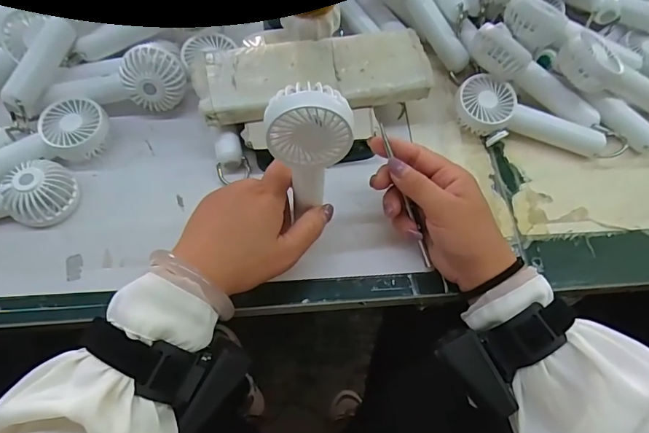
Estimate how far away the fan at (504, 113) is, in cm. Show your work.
Opposite edges: (467, 78), (615, 156)
Physical size ≈ 16.5 cm
Apparent size = sqrt((615 - 467)^2 + (156 - 78)^2) = 167 px
Focal length ≈ 430 px
Depth = focal length * physical size / apparent size = 430 * 16.5 / 167 = 42.5 cm
